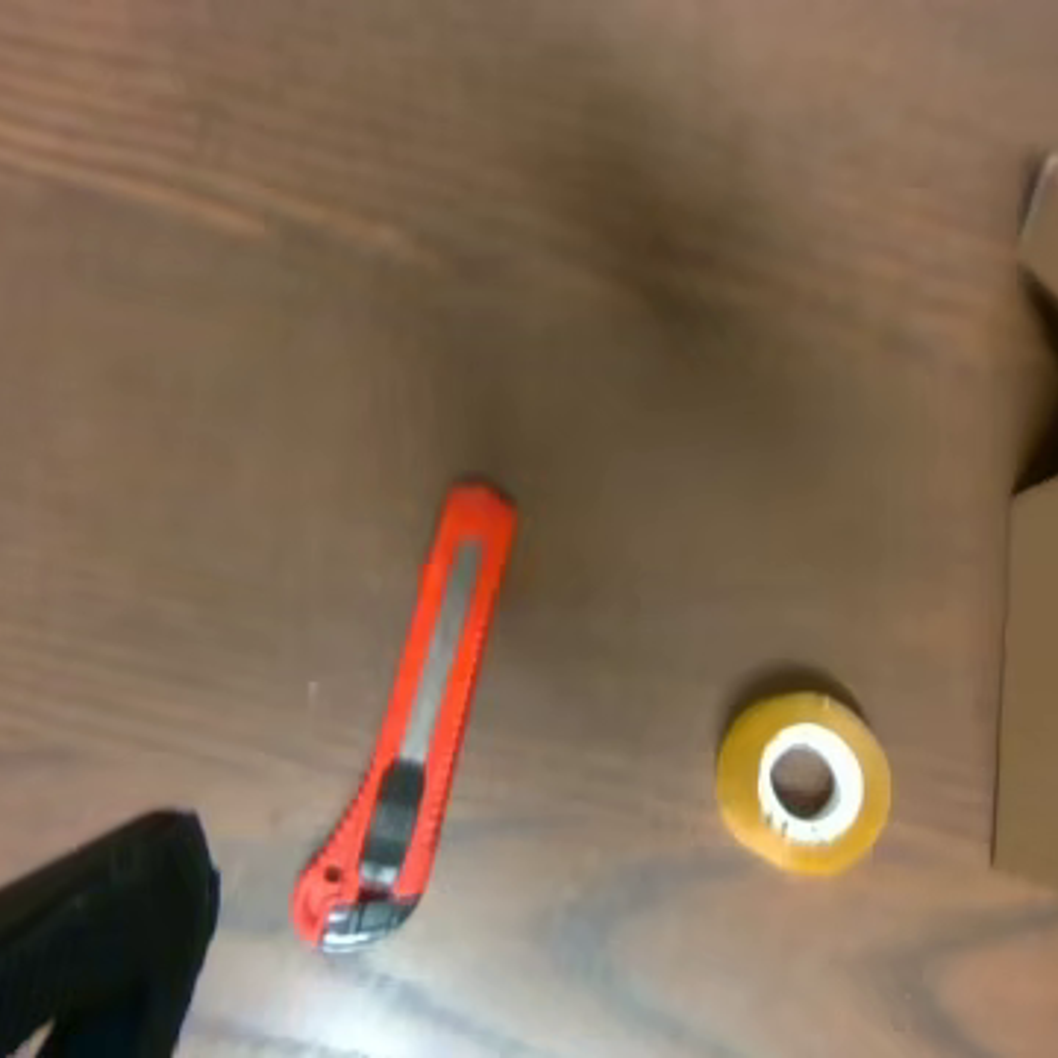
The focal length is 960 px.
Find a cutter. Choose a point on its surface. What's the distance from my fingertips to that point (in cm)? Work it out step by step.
Where the fingertips would meet: at (641, 870), depth ≈ 9.5 cm
Cutter: at (409, 721), depth ≈ 30.0 cm
Forward = object depth - fingertip depth = 30.0 - 9.5 = 20.5 cm
Right of the fingertips ≈ -7.5 cm
Down from the fingertips ≈ 2.6 cm
Distance = sqrt(forward^2 + right^2 + down^2) = sqrt(20.5^2 + (-7.5)^2 + 2.6^2) = 22.0 cm
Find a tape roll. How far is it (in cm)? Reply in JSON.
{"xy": [803, 786], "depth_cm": 32.4}
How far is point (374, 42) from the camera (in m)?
0.35
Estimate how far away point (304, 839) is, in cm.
29.8
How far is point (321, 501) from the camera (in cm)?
32.0
